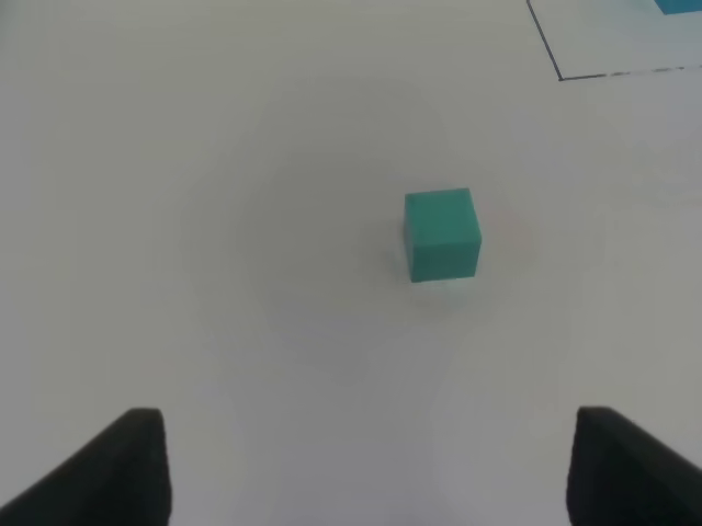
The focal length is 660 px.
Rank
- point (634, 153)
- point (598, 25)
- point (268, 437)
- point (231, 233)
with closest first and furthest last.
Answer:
point (268, 437) < point (231, 233) < point (634, 153) < point (598, 25)

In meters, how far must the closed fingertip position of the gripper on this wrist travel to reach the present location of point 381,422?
0.244

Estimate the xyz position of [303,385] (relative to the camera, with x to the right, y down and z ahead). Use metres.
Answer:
(-0.030, 0.066, 0.373)

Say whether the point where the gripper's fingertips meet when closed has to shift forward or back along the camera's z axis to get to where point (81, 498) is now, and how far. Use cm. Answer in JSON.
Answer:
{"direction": "back", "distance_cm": 3.6}

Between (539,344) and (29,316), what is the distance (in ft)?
0.979

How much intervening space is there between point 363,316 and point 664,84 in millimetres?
316

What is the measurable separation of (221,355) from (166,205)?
0.395 ft

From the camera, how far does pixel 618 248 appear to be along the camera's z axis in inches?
17.01

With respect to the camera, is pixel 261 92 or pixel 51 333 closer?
pixel 51 333

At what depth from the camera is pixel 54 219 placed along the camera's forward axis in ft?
1.420

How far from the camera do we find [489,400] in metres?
0.371

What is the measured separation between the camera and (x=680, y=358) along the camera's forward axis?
0.388m

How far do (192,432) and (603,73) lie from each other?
408 mm

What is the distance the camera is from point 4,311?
0.393m

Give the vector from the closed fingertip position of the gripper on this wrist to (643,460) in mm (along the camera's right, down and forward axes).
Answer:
(39, -2, -25)

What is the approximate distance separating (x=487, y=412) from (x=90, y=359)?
223 millimetres

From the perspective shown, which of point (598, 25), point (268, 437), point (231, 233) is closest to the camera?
point (268, 437)

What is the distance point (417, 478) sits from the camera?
0.346 meters

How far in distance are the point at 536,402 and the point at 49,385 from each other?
0.268 metres

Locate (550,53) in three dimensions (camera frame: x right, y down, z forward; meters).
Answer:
(0.156, -0.173, 0.542)

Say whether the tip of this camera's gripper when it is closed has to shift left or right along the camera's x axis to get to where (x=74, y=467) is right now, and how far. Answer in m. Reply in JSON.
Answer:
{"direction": "left", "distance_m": 0.044}

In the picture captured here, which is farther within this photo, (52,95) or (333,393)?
(52,95)

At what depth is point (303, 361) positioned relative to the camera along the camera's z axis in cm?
38.1

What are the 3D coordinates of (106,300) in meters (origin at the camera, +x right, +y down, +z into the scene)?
(-0.149, 0.020, 0.400)

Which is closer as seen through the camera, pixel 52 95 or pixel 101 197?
pixel 101 197

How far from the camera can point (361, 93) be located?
0.509 metres

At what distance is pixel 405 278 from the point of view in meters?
0.415
